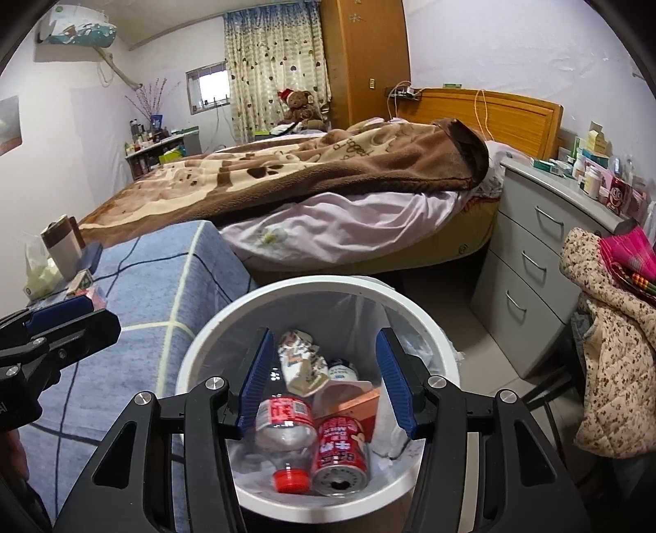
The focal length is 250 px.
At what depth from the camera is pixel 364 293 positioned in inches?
10.39

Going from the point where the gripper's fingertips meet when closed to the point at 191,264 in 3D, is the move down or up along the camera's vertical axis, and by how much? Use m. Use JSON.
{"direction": "up", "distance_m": 0.047}

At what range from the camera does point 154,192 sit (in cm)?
90.7

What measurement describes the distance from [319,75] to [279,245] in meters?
2.380

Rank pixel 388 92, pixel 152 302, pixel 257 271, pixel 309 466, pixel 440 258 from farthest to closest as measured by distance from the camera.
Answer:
1. pixel 388 92
2. pixel 440 258
3. pixel 257 271
4. pixel 152 302
5. pixel 309 466

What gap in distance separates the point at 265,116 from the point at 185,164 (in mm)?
1382

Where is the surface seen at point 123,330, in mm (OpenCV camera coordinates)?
(-247, 73, 237)

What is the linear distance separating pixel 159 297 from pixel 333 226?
40.2 centimetres

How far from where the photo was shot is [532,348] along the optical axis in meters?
0.525

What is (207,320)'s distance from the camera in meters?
0.311

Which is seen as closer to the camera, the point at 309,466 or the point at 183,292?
the point at 309,466

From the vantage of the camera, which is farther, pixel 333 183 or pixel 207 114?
pixel 207 114

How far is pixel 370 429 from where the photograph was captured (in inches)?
9.26

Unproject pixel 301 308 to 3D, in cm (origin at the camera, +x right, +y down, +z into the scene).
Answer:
(-2.2, 4.2, 28.3)

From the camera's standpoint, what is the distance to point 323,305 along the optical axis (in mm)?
282

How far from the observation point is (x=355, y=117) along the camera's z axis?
5.581 feet

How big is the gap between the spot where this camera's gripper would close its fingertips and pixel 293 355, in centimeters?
13.8

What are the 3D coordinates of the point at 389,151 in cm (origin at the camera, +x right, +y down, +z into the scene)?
(24.1, -43.0, 80.8)

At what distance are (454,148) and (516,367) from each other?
72.4cm

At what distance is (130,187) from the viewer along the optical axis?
1.054 metres

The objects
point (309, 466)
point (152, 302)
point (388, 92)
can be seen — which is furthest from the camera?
point (388, 92)

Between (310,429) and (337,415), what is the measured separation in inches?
1.83

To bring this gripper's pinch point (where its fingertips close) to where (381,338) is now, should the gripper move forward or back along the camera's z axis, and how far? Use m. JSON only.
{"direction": "back", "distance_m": 0.023}

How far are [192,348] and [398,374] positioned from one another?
0.201 meters

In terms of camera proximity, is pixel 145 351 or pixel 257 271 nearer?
pixel 145 351

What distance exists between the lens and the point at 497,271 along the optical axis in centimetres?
66.3

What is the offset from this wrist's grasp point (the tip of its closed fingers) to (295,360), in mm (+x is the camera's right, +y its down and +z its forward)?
(-28, 54, 117)
